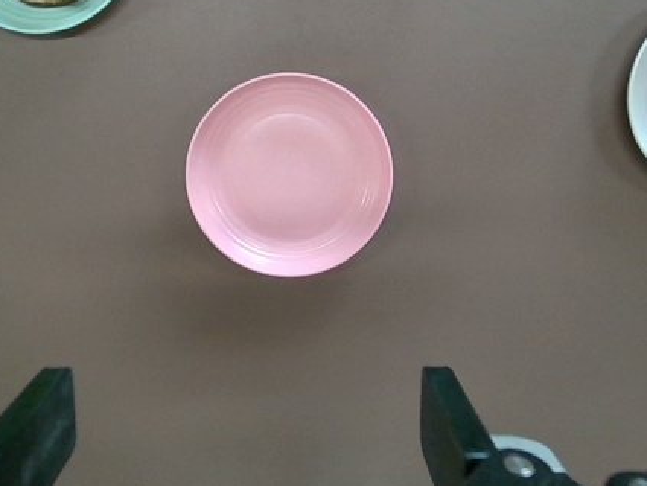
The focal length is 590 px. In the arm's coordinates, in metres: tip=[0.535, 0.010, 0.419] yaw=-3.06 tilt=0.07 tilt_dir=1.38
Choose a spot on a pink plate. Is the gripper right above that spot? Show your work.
Pink plate: at (290, 165)
Where the gripper would land: (284, 154)
Error right in the picture ≈ 0.005 m
Error up in the picture ≈ -0.010 m
Picture right, in the arm's axes = (cos(yaw), sin(yaw)) = (cos(-3.06), sin(-3.06)) = (-0.997, -0.082)
Picture up, in the arm's axes = (-sin(yaw), cos(yaw)) = (0.082, -0.997)
Move = error right × picture right + error up × picture up = 0.005 × (-0.997, -0.082) + (-0.010) × (0.082, -0.997) = (-0.006, 0.010) m
Goal = tip + move = (0.535, 0.010) + (-0.006, 0.010) = (0.529, 0.020) m
Length of the move = √((-0.006)² + 0.010²) = 0.012 m
Lined up (within 0.02 m)? 0.012 < 0.02, so yes
